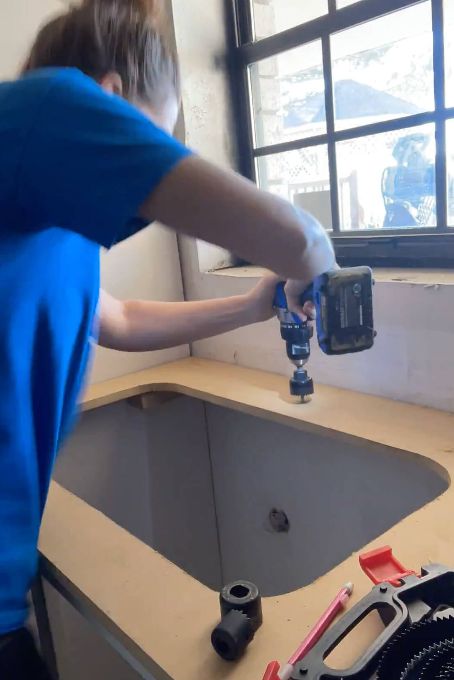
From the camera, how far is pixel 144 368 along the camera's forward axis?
4.96 ft

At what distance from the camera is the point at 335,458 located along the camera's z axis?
1.20 metres

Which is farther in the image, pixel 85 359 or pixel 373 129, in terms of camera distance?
pixel 373 129

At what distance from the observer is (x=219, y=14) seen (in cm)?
144

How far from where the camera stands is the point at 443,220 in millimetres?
1134

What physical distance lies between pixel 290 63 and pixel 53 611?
128cm

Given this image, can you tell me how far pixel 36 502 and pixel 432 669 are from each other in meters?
0.43

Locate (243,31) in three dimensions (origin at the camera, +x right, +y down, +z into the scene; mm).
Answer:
(41, -793, 1457)

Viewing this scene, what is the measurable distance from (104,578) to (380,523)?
25.7 inches

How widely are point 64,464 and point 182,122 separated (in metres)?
0.89

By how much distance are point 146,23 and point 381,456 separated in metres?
0.85

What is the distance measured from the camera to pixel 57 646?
35.9 inches

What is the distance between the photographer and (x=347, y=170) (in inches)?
50.8

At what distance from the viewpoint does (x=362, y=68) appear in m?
1.22

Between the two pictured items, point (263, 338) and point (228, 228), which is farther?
point (263, 338)

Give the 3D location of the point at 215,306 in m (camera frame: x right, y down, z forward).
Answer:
(-0.02, -0.06, 1.02)

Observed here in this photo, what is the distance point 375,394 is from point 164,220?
781 millimetres

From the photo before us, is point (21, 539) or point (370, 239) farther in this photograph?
point (370, 239)

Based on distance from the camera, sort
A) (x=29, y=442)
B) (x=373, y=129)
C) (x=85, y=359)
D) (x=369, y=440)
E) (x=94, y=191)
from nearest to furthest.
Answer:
(x=94, y=191)
(x=29, y=442)
(x=85, y=359)
(x=369, y=440)
(x=373, y=129)

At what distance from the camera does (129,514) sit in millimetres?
1492

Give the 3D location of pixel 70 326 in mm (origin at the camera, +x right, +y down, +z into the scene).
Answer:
(-171, -15, 620)

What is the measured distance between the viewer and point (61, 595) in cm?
80

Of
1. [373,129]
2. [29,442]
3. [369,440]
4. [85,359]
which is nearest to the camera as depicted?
[29,442]
